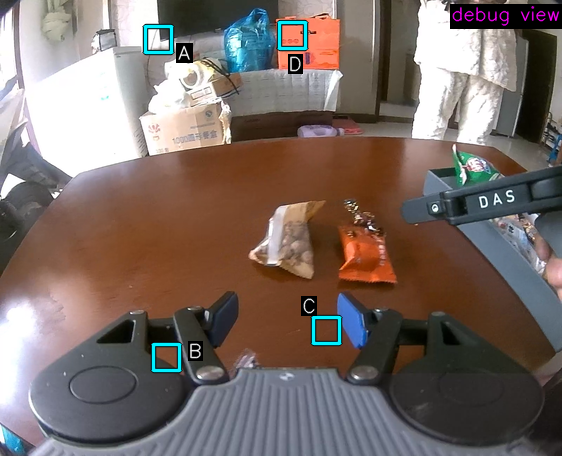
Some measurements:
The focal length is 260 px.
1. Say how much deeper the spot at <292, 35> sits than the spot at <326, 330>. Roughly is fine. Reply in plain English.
The additional distance from the camera to the spot at <292, 35>, beyond the spot at <326, 330>, is 1.2 m.
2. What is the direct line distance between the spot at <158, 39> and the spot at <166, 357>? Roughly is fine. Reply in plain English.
Between the spot at <158, 39> and the spot at <166, 357>, the distance is 2.4 m.
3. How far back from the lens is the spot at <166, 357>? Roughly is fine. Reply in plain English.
In this image, the depth of the spot at <166, 357> is roughly 0.2 m.
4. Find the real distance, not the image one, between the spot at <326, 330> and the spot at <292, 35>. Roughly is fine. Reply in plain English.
The spot at <292, 35> lies at a distance from the spot at <326, 330> of about 1.8 m.
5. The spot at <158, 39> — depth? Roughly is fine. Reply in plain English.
Seen from the camera, the spot at <158, 39> lies at a depth of 1.5 m.
